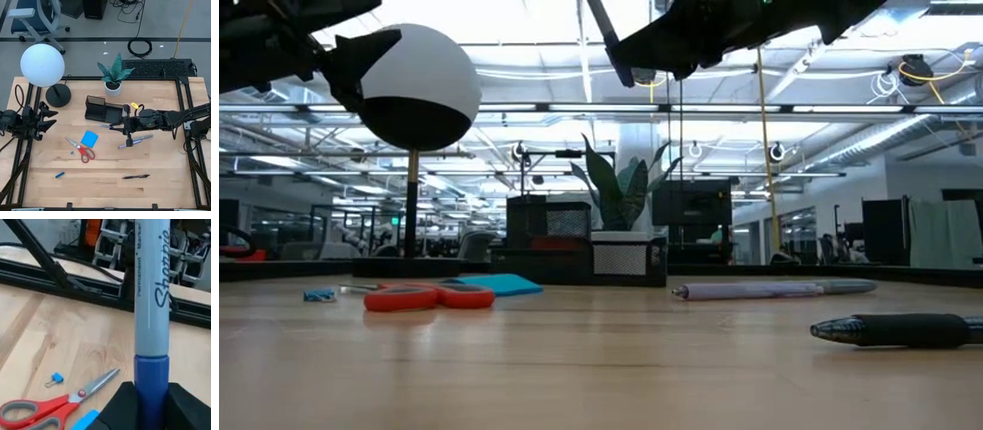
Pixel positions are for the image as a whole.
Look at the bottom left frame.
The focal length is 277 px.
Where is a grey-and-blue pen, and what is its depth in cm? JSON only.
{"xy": [152, 277], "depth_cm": 9.0}
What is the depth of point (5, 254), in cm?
63.6
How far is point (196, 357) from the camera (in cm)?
49.8
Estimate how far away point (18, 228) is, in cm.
48.8
